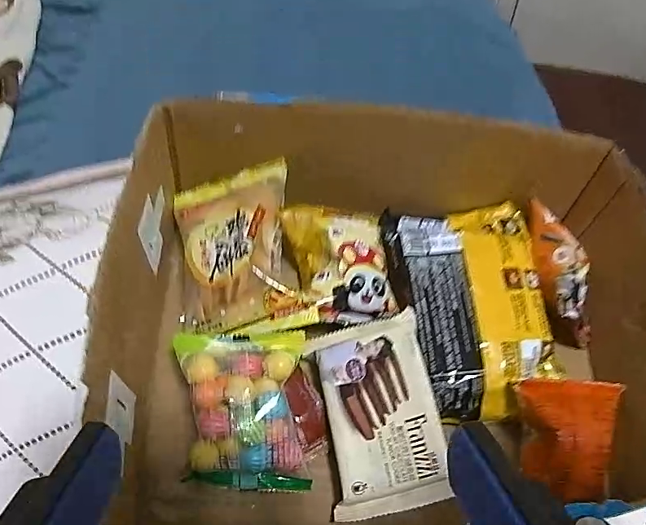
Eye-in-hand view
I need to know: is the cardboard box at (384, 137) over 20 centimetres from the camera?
yep
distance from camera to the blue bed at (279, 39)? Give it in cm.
~106 centimetres
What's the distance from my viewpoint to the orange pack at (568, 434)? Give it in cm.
~27 centimetres
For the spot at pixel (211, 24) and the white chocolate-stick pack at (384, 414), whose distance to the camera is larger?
the spot at pixel (211, 24)
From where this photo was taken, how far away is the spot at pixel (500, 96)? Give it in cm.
~100 centimetres
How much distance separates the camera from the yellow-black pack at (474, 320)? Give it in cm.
~32 centimetres
